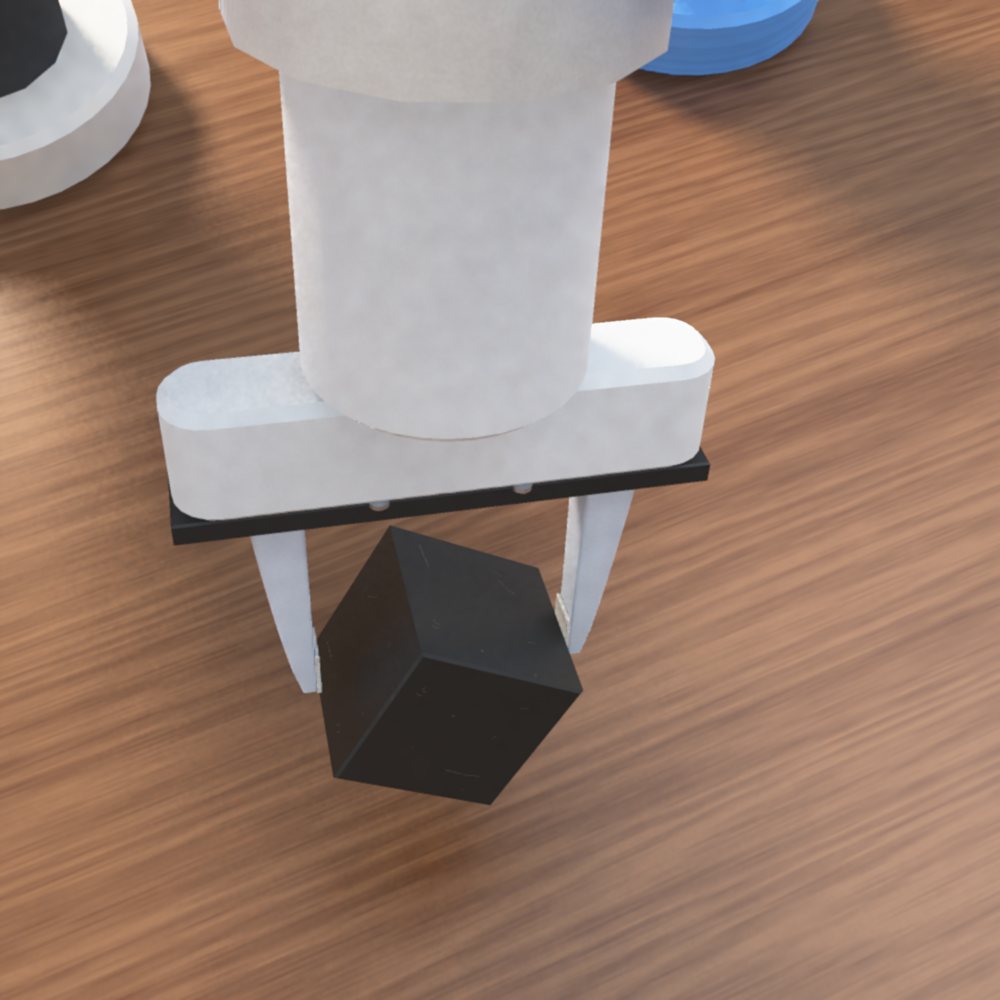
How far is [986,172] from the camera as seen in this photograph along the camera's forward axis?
58.9 centimetres

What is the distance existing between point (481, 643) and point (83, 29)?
1.248 feet

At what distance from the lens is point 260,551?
30.1 centimetres

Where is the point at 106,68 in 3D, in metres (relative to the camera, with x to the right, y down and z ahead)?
(-0.168, -0.185, 0.550)

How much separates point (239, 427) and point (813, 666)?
0.886 feet

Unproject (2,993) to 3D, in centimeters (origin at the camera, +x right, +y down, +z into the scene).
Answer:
(-15.6, 15.5, 40.3)

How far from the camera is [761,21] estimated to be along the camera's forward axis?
23.12 inches

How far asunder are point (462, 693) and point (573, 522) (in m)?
0.05

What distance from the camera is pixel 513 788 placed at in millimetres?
441

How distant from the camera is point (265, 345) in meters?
0.53

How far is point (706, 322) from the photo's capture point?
54.1 cm

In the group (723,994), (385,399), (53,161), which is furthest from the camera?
(53,161)

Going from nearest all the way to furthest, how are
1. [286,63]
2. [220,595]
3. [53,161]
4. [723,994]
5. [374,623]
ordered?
[286,63], [374,623], [723,994], [220,595], [53,161]

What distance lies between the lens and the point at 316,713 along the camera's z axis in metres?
0.45

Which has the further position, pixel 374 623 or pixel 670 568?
pixel 670 568

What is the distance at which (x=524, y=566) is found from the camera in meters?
0.37

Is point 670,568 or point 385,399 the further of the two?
point 670,568

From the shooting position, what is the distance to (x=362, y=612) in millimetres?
346

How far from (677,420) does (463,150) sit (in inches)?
3.90

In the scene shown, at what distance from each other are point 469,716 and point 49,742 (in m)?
0.19

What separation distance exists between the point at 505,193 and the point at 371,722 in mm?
150

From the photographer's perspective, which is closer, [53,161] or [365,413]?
[365,413]

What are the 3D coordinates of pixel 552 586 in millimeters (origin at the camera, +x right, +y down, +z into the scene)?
(20, 32, 479)
